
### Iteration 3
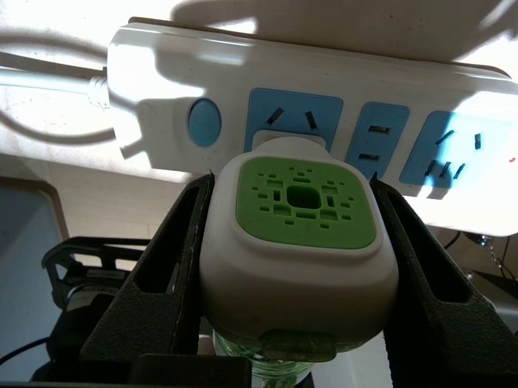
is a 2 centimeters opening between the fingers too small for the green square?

yes

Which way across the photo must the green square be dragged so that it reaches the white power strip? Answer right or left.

right


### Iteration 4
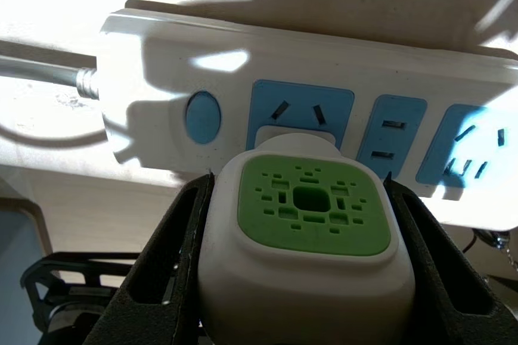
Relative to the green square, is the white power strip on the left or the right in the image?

right

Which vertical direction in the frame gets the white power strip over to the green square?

down

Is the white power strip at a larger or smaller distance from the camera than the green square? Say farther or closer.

farther

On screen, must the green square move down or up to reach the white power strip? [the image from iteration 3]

up

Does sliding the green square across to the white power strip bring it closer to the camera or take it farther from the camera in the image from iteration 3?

farther

